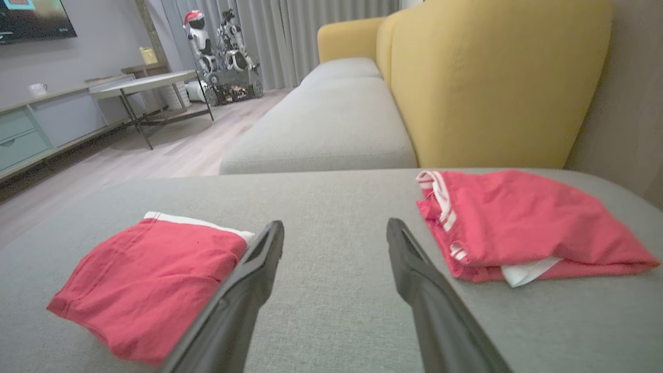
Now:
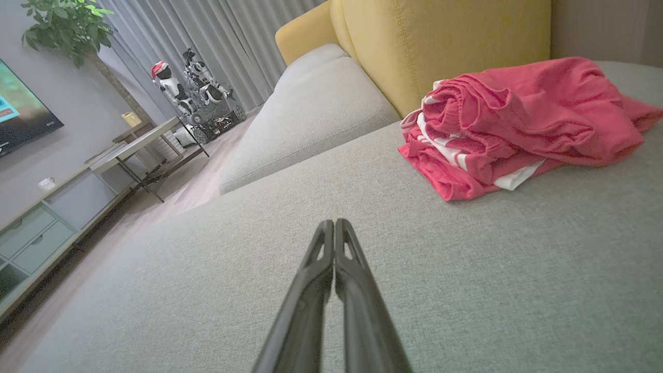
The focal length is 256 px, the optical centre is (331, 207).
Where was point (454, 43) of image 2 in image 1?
[492, 116]
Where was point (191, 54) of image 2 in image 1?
[231, 15]
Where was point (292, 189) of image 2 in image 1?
[303, 201]
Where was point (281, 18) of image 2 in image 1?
[329, 16]
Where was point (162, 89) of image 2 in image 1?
[190, 38]
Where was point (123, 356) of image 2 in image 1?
hidden
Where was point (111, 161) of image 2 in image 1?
[113, 90]
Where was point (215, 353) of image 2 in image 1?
hidden
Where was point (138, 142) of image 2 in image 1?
[148, 82]
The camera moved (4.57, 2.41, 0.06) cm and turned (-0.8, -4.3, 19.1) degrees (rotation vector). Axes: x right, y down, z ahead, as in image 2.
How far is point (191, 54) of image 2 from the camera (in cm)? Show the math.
Match in image 1: (231, 15)
Lens distortion: small
With the camera's turn undone = (231, 15) rotated by (0.8, 4.3, -19.1) degrees = (196, 55)
Shift in x = 196 - 191 = 5 px, too small to triangulate
Depth by eye ≈ 301.1 cm
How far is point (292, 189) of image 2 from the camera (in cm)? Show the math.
Match in image 1: (303, 201)
Lens distortion: small
With the camera's turn undone = (303, 201) rotated by (0.8, 4.3, -19.1) degrees = (321, 204)
Shift in x = 321 - 292 = 29 px
Pixels from centre = 321 - 331 = -10 px
Depth = (focal length · move right - pixels from centre · move ahead) / shift = (256 · 4.57 - (-10) · 0.06) / 29 = (1169.92 - (-0.6)) / 29 = 1170.52 / 29 = 40.4 cm
